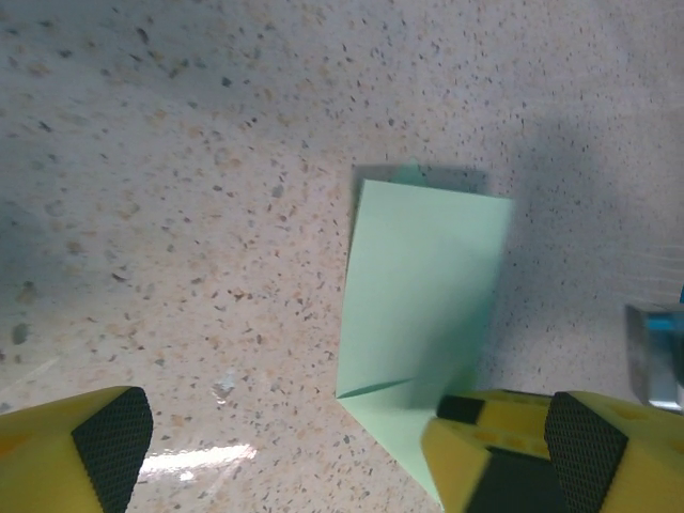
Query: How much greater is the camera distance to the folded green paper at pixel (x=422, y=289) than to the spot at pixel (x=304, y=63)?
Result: Roughly 0.06 m.
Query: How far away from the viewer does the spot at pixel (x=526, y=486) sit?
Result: Roughly 0.15 m.
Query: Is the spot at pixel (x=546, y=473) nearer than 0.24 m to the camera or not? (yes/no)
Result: Yes.
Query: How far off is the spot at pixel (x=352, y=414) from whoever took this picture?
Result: Roughly 0.19 m.
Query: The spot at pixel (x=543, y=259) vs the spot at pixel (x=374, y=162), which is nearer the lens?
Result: The spot at pixel (x=374, y=162).
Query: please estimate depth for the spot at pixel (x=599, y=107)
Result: Roughly 0.31 m.
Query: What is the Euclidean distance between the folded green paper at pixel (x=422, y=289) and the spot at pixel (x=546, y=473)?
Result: Roughly 0.09 m.
